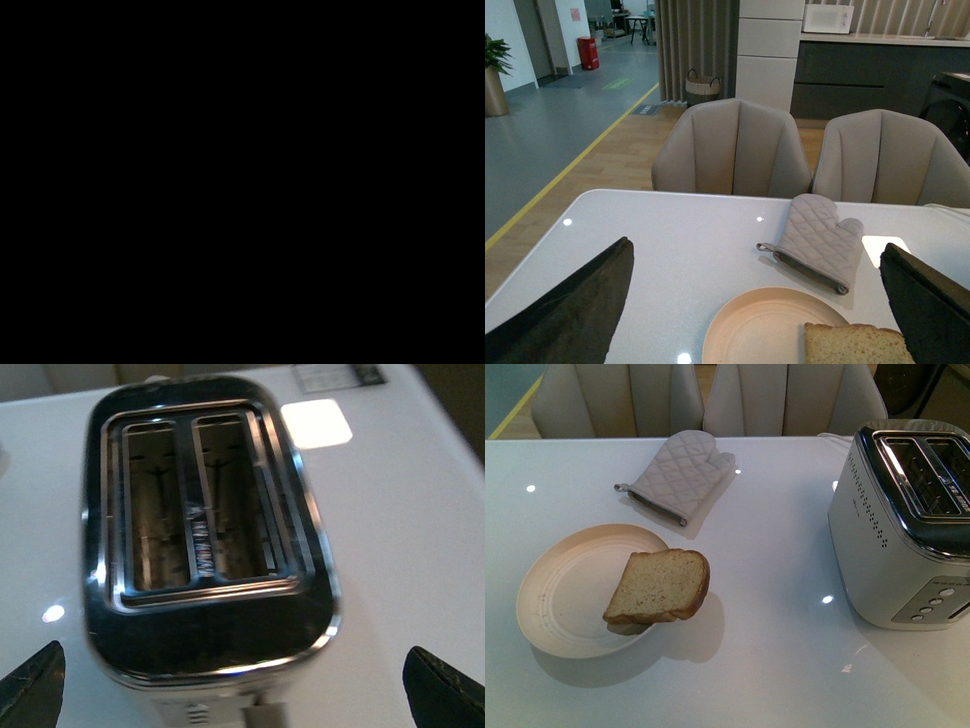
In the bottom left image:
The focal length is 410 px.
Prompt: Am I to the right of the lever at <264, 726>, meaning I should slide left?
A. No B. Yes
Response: A.

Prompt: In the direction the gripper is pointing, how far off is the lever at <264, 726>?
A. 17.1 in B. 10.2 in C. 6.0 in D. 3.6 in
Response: D.

